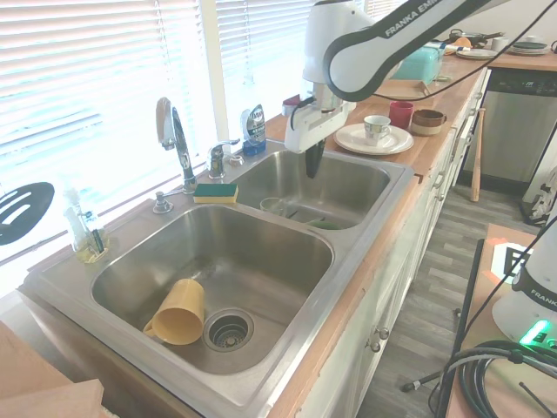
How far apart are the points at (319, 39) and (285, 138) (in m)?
0.18
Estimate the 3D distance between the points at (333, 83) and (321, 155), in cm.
24.4
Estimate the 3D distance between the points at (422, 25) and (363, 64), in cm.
8.7
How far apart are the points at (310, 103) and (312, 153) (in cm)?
12.3
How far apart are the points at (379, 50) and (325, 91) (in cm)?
16.0
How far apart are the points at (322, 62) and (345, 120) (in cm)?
19.1
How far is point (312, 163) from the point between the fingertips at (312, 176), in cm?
4.3
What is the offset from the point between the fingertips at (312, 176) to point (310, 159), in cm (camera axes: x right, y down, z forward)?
-0.8, -3.3, -3.8
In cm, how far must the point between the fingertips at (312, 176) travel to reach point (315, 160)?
5.3
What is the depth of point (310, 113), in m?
0.64
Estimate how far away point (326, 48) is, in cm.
59.6
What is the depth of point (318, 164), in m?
0.77
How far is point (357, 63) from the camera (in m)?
0.50
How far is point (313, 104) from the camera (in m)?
0.66
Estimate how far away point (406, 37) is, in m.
0.47
